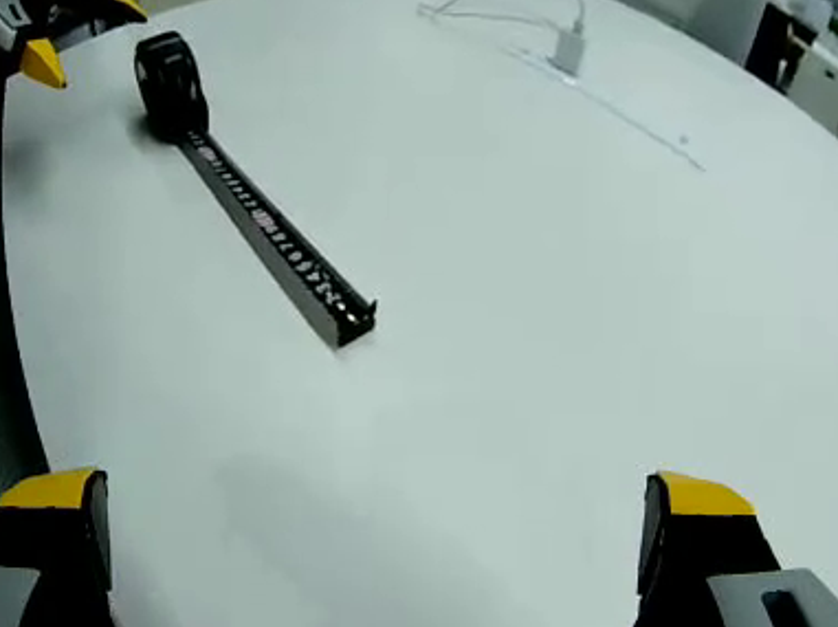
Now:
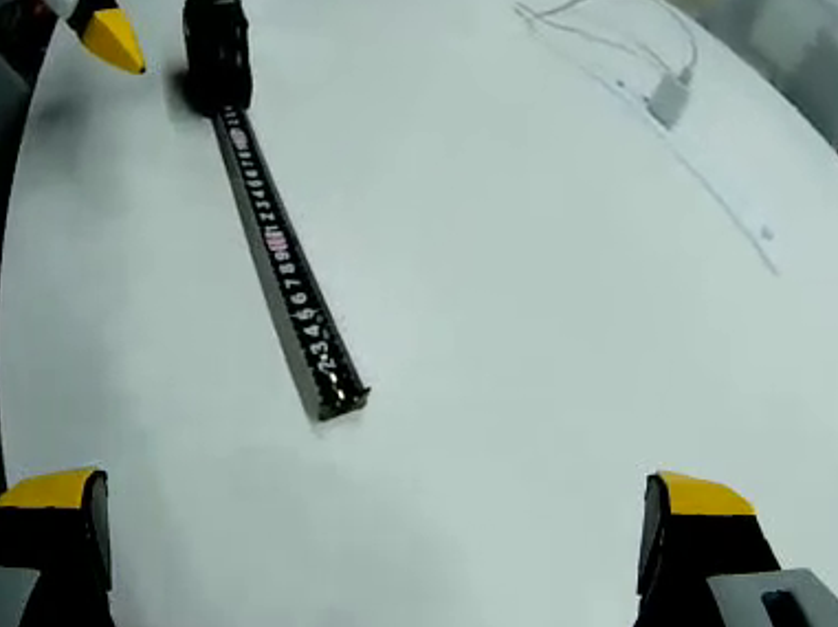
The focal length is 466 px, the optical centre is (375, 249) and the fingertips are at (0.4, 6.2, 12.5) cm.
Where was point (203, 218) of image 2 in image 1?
[190, 229]
